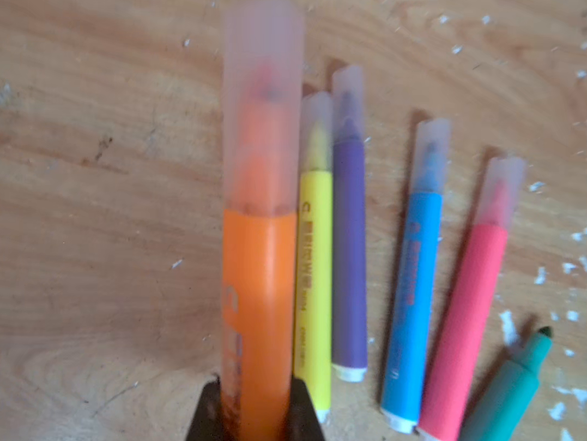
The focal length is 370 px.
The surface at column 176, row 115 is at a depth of 166 mm.
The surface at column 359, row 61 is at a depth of 195 mm.
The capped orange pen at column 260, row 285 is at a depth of 71 mm.
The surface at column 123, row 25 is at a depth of 163 mm.
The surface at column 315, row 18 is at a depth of 191 mm.
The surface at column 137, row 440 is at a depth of 150 mm.
